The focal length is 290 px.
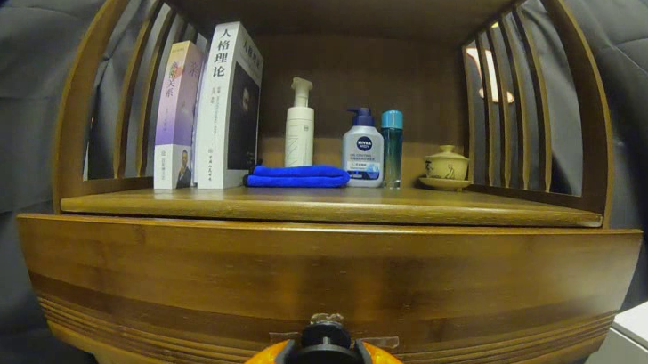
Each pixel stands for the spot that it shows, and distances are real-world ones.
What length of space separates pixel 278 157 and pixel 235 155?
0.17 metres

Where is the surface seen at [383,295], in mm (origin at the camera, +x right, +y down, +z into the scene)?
(36, 78, 161)

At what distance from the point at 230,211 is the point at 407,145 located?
45.3 centimetres

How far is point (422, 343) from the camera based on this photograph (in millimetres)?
163

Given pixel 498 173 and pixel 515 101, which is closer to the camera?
pixel 515 101

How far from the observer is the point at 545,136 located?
0.963 feet

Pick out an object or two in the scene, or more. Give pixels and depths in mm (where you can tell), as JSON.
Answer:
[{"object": "brown wooden drawer", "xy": [326, 288], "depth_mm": 161}, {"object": "tabletop", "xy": [468, 206]}, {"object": "round black drawer knob", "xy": [324, 361], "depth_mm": 105}]

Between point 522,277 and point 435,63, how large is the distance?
21.68 inches

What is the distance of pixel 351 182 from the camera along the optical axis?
1.424 ft

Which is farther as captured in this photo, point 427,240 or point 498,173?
point 498,173

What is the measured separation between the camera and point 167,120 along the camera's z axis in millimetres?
336

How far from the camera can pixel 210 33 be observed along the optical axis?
1.676ft

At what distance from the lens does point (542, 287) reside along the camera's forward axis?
163 millimetres

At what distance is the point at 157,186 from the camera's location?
33.4 centimetres

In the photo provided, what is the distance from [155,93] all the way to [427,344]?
19.85 inches

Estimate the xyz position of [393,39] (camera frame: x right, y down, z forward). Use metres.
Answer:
(0.145, -0.365, 0.556)

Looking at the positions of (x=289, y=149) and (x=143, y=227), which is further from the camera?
(x=289, y=149)

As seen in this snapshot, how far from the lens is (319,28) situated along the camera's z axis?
53.6cm
